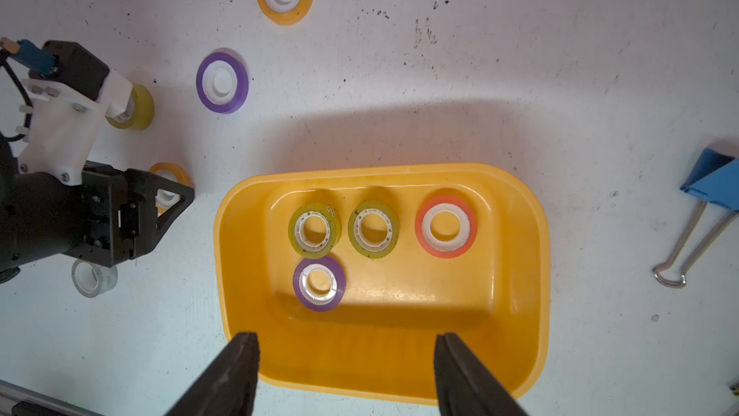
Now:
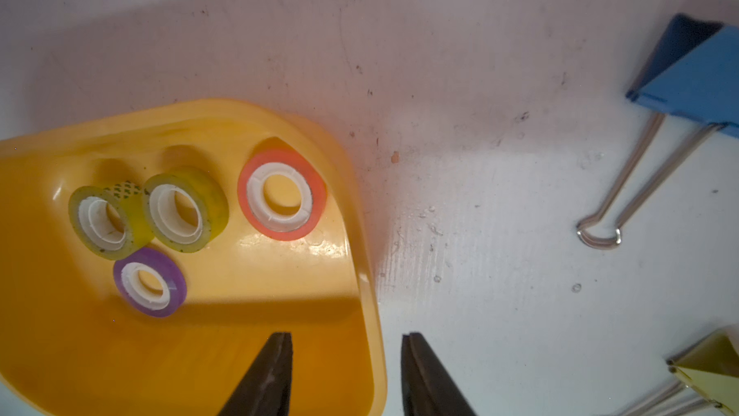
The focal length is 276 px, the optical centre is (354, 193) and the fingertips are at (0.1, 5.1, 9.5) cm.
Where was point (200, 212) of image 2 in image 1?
[391, 230]
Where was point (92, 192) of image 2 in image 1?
[314, 208]
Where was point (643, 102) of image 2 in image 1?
[692, 193]
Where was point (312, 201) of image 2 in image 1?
[469, 232]
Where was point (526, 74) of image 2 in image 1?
[617, 169]
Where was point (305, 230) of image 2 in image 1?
[459, 252]
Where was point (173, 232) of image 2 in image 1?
[364, 243]
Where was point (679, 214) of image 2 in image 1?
[724, 268]
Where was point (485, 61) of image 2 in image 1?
[591, 159]
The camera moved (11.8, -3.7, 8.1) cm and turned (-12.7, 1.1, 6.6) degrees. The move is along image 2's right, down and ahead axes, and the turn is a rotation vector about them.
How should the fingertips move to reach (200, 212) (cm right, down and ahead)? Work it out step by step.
In image 1: (391, 230)
Lens distortion: small
Corrected for the turn = (391, 230) rotated by (12.7, -1.1, -6.6) degrees = (386, 164)
Shift in x = 386 - 200 = 186 px
Pixels from centre = 386 - 354 = 32 px
Depth = (focal length · move right - pixels from centre · move ahead) / shift = (276 · 11.8 - 32 · 8.1) / 186 = (3256.8 - 259.2) / 186 = 2997.6 / 186 = 16.1 cm
Right of the camera = (x - centre x) · depth / focal length = (200 - 354) · 16.1 / 276 = -9.0 cm
Down from the camera = (y - centre y) · depth / focal length = (212 - 193) · 16.1 / 276 = 1.1 cm
From the fingertips = (right, down, depth) - fingertips = (-9.0, 1.1, 16.1) - (0.1, 5.1, 9.5) = (-9.1, -4.0, 6.6) cm
Between the fingers? no
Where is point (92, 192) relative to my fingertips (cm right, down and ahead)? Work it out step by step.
In image 1: (314, 208)
Lens distortion: small
Corrected for the turn = (314, 208) rotated by (12.7, -1.1, -6.6) degrees = (307, 151)
Shift in x = 307 - 92 = 215 px
Pixels from centre = 307 - 354 = -47 px
Depth = (focal length · move right - pixels from centre · move ahead) / shift = (276 · 11.8 - (-47) · 8.1) / 215 = (3256.8 - (-380.7)) / 215 = 3637.5 / 215 = 16.9 cm
Right of the camera = (x - centre x) · depth / focal length = (92 - 354) · 16.9 / 276 = -16.0 cm
Down from the camera = (y - centre y) · depth / focal length = (192 - 193) · 16.9 / 276 = -0.1 cm
From the fingertips = (right, down, depth) - fingertips = (-16.0, -0.1, 16.9) - (0.1, 5.1, 9.5) = (-16.1, -5.2, 7.4) cm
Between the fingers? no
